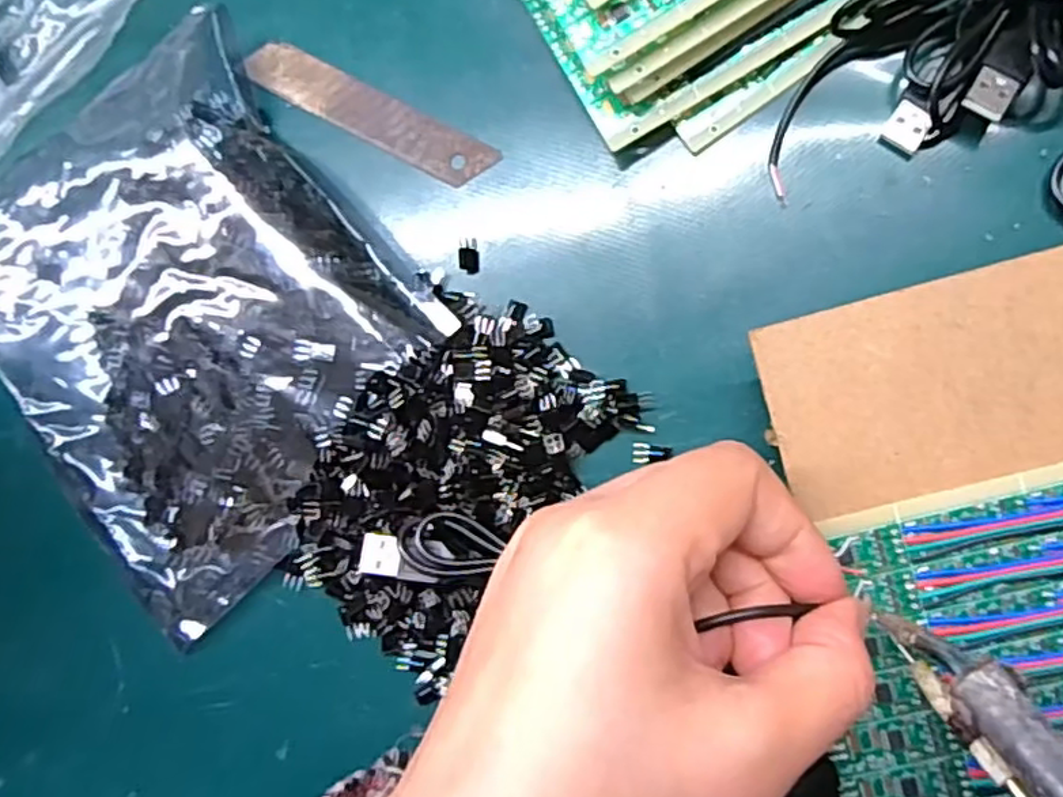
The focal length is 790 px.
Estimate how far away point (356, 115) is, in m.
0.269
